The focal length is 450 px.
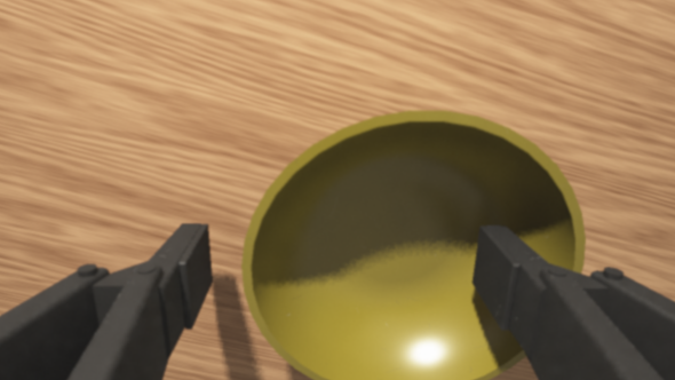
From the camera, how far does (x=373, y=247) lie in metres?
0.169

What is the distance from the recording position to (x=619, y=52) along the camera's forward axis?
0.483 ft

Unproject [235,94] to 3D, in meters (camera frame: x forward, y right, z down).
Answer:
(0.149, -0.034, -0.032)

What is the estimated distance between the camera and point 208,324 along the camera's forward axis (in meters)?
0.187

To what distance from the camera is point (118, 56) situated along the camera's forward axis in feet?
0.469

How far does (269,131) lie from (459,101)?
0.065m

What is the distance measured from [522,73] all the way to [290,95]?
7.7 cm

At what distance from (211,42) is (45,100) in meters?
0.060

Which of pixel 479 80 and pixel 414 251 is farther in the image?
pixel 414 251

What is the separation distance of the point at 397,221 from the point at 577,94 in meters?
0.074

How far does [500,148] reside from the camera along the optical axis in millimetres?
136

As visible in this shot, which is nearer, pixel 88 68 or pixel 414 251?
pixel 88 68

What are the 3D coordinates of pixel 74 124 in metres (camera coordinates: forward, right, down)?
(0.151, -0.090, -0.023)

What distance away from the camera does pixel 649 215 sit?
0.564ft

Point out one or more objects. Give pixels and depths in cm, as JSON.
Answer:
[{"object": "bowl", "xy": [400, 251], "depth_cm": 17.0}]

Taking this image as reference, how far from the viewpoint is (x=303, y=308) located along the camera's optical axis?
0.166m

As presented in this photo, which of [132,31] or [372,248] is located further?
[372,248]

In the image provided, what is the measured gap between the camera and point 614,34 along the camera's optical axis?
0.145m
